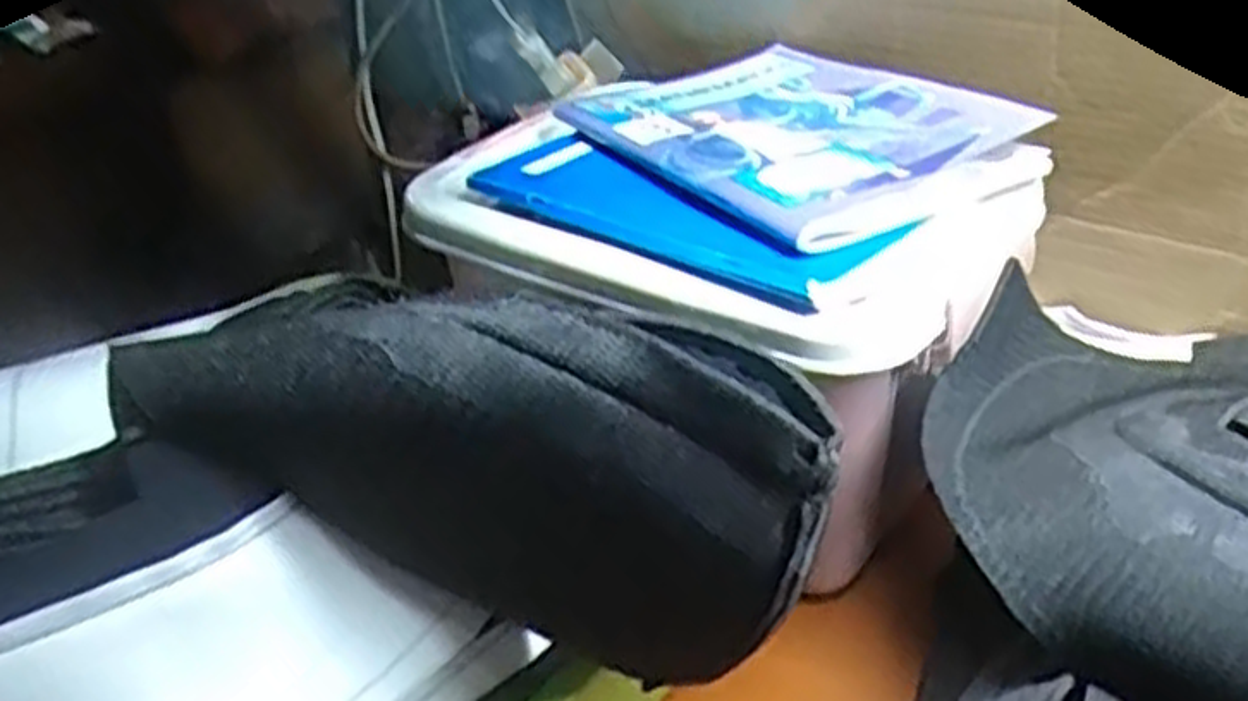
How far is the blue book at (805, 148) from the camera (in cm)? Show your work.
Edges: (569, 101), (985, 198)
True size: about 21.2 cm
Size in pixels = sqrt((985 - 569)^2 + (198 - 101)^2) = 427 px
Focal length: about 1180 px
Depth = focal length * true size / size in pixels = 1180 * 21.2 / 427 = 58.6 cm
